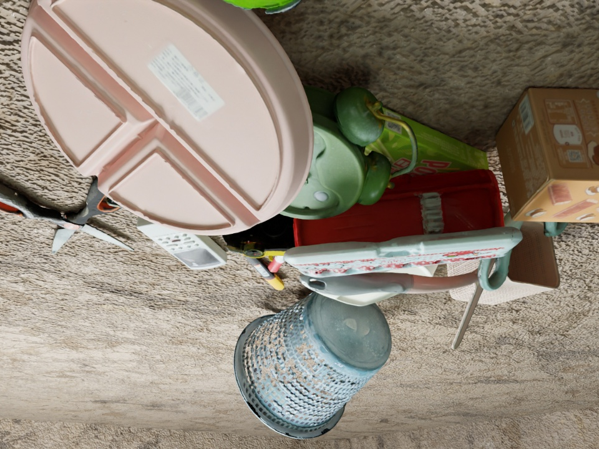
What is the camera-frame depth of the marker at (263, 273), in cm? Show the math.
Edges: (246, 256), (283, 289)
Actual span across the view ~ 7.2 cm
Span in pixels = sqrt((283 - 246)**2 + (289 - 256)**2) = 50 px
Focal length ~ 570 px
Distance from the camera = focal length * actual span / span in pixels = 570 * 7.2 / 50 = 82.1 cm
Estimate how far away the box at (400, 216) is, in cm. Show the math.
Edges: (284, 259), (520, 232)
Actual span across the view ~ 21.8 cm
Span in pixels = sqrt((520 - 284)**2 + (259 - 232)**2) = 238 px
Distance from the camera = focal length * actual span / span in pixels = 570 * 21.8 / 238 = 52.2 cm
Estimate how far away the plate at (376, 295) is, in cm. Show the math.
Edges: (338, 301), (438, 266)
Actual span across the view ~ 13.4 cm
Span in pixels = sqrt((438 - 338)**2 + (301 - 266)**2) = 106 px
Distance from the camera = focal length * actual span / span in pixels = 570 * 13.4 / 106 = 72.1 cm
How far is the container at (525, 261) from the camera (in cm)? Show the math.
Edges: (447, 276), (553, 247)
Actual span across the view ~ 14.2 cm
Span in pixels = sqrt((553 - 447)**2 + (276 - 247)**2) = 110 px
Distance from the camera = focal length * actual span / span in pixels = 570 * 14.2 / 110 = 73.6 cm
